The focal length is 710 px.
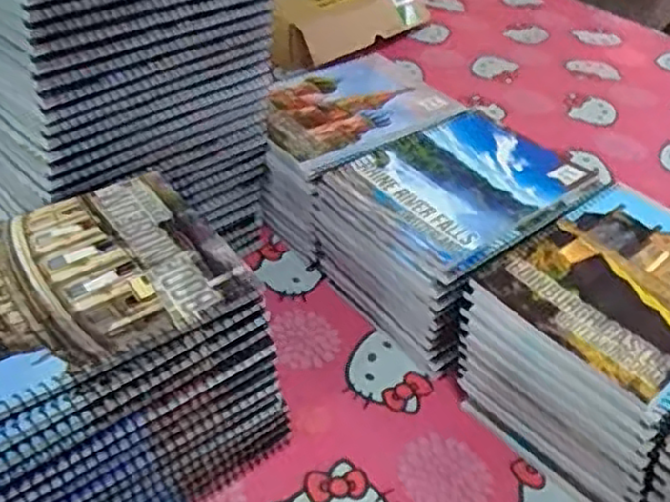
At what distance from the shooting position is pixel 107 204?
48.9cm

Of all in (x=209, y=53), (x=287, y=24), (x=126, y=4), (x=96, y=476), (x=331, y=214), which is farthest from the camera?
(x=287, y=24)

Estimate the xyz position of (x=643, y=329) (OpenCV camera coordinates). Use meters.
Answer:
(0.210, 0.053, 0.473)

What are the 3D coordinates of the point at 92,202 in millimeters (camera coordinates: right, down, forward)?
(-160, -33, 484)

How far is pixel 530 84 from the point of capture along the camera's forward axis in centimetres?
100.7

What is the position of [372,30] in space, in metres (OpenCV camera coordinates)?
(0.055, -0.326, 1.025)

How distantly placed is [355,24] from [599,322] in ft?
2.201

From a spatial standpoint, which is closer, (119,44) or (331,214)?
(119,44)

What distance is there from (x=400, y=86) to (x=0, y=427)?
1.659 feet

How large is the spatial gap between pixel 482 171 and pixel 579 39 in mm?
647

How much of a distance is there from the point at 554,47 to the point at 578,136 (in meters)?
0.280

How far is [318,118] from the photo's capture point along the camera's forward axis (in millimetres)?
685

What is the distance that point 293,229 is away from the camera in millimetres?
710

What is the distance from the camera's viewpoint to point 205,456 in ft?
1.592

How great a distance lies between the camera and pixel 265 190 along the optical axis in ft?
2.231

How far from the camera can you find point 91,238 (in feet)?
1.510

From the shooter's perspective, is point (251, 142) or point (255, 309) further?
point (251, 142)

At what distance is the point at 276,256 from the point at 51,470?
34.0 centimetres

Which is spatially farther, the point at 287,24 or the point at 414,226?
the point at 287,24

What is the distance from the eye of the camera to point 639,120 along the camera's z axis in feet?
3.057

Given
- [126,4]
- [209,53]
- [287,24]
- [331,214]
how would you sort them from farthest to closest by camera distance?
[287,24] > [331,214] > [209,53] > [126,4]

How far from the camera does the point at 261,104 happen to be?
0.627 m

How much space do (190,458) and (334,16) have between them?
703mm
